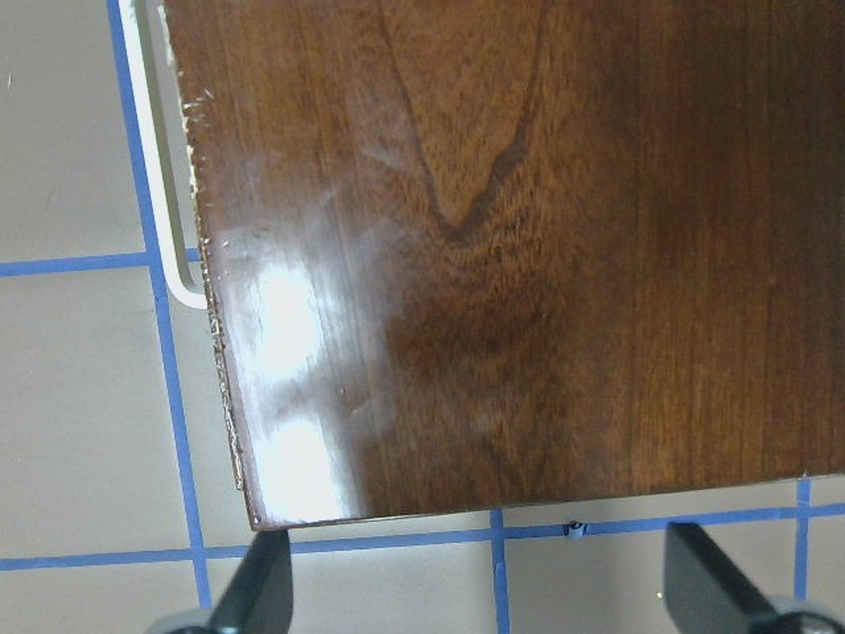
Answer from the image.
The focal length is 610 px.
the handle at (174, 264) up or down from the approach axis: up
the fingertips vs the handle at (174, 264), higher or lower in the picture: lower
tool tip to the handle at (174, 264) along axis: 14.5 cm
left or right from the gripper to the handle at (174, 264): left
